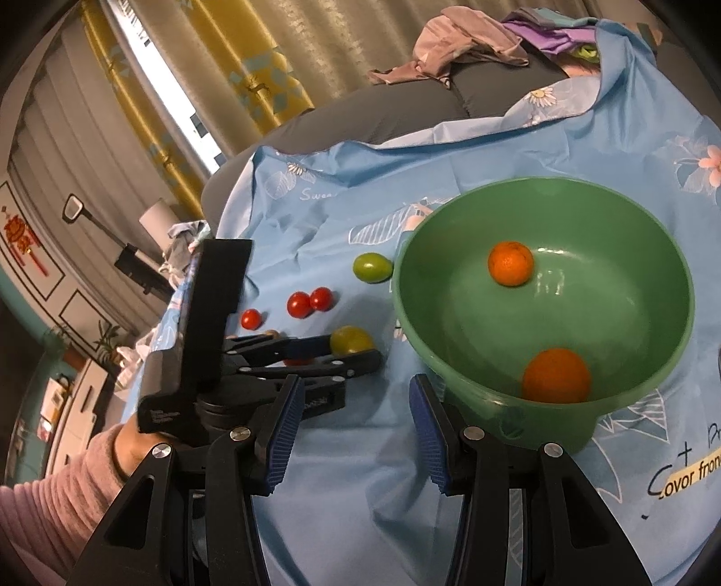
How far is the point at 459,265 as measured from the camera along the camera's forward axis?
0.766ft

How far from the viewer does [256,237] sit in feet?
1.921

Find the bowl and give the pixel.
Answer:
(415, 316)

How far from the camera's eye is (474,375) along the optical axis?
7.08 inches

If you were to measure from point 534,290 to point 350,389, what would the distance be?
0.179m

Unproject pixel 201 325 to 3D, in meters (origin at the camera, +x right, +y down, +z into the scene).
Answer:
(-0.078, 0.008, 0.122)

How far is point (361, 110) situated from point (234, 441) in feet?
2.137

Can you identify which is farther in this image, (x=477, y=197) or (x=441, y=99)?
(x=441, y=99)

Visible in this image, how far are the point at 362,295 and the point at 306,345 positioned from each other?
0.325 feet

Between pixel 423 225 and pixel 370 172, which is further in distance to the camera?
pixel 370 172

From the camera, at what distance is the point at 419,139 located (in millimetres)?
478

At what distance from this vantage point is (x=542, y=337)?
176mm

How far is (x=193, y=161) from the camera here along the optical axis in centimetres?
89.8

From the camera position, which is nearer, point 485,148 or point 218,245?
point 218,245

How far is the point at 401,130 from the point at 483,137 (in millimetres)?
174

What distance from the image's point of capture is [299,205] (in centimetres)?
59.2

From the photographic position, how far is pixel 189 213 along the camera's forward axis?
1.155 m

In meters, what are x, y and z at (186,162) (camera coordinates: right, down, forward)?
(-0.771, -0.654, 0.935)
